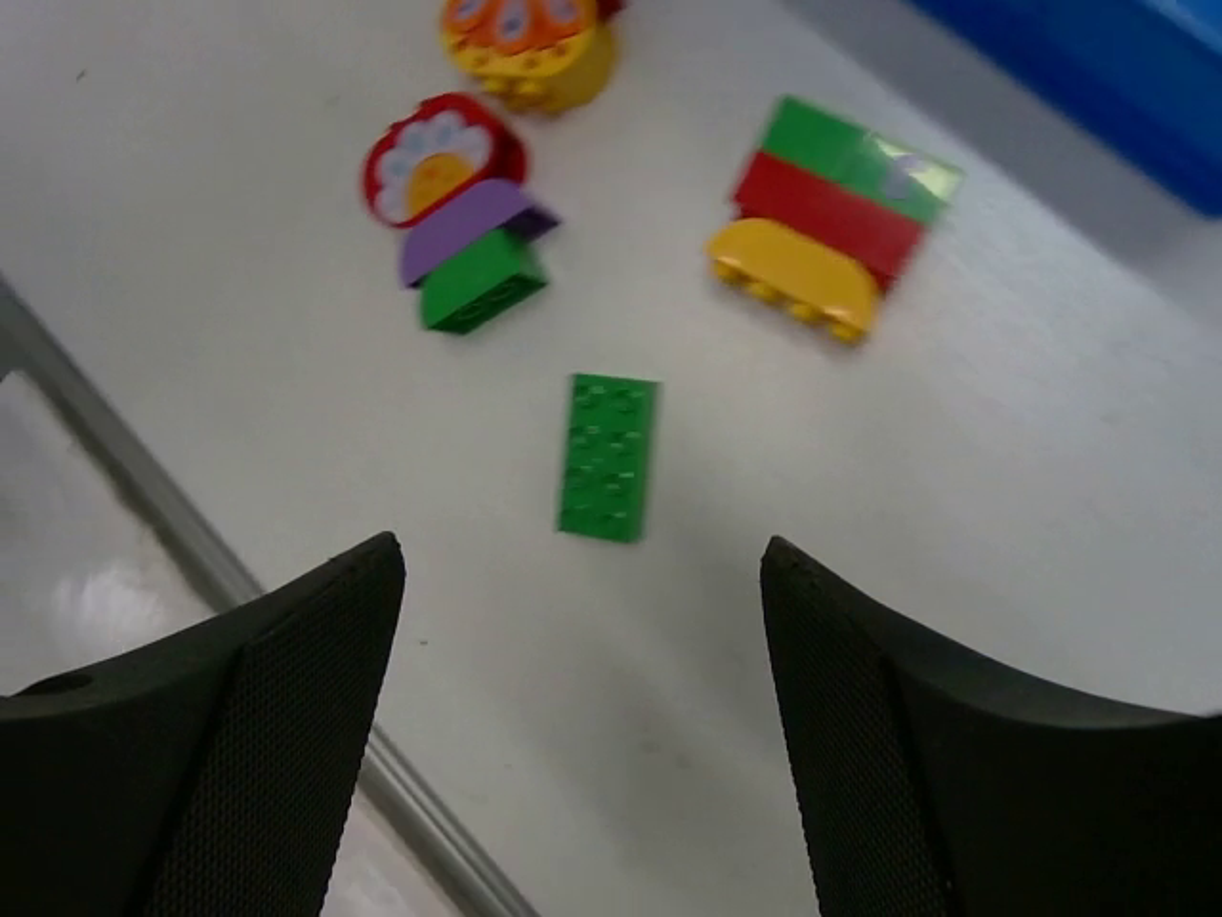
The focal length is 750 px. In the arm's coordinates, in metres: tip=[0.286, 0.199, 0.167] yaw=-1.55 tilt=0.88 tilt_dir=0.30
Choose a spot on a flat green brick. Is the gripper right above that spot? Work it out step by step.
Flat green brick: pixel (610, 455)
Where the gripper would land: (720, 492)
Error right in the image ≈ -0.040 m
Error up in the image ≈ 0.014 m
Image right, in the arm's axes = (cos(yaw), sin(yaw)) = (cos(-1.55), sin(-1.55)) = (0.021, -1.000)
Image up, in the arm's axes = (-sin(yaw), cos(yaw)) = (1.000, 0.021)
Move = error right × image right + error up × image up = -0.040 × (0.021, -1.000) + 0.014 × (1.000, 0.021) = (0.013, 0.040) m
Target = tip + move = (0.286, 0.199) + (0.013, 0.040) = (0.299, 0.239) m
Length of the move = √(0.013² + 0.040²) = 0.042 m
Lined up (within 0.02 m)? 0.042 ≥ 0.02, so no
